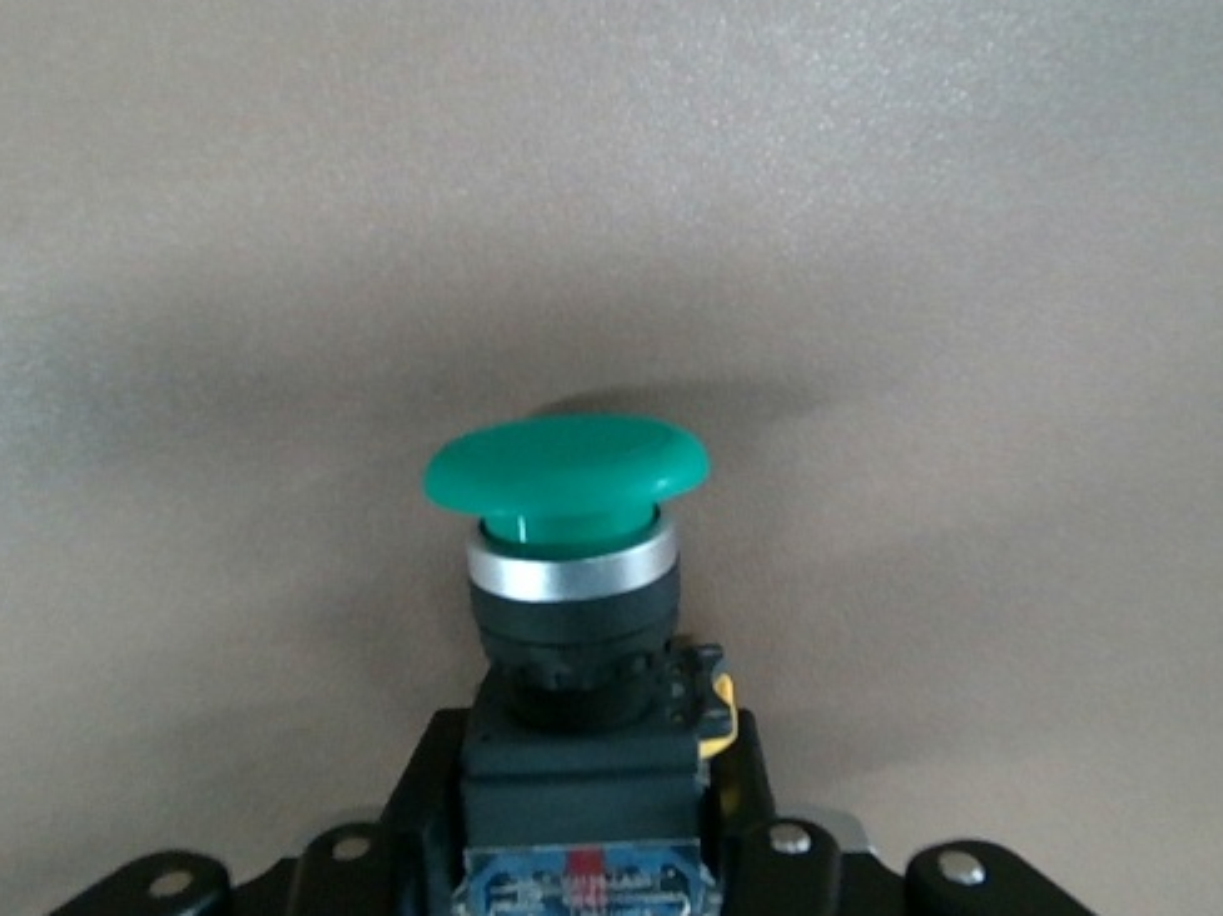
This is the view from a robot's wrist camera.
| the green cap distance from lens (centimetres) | 12.6 |
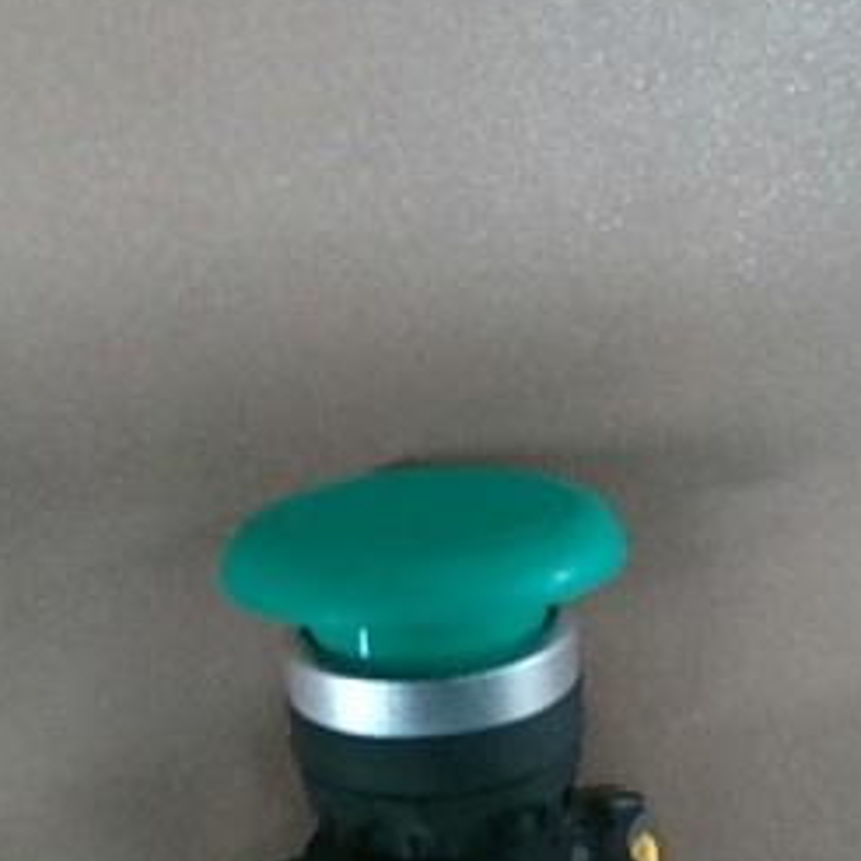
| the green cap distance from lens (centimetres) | 12.7 |
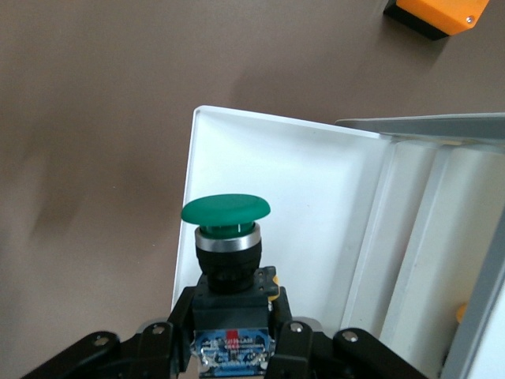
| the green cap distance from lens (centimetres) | 12.7 |
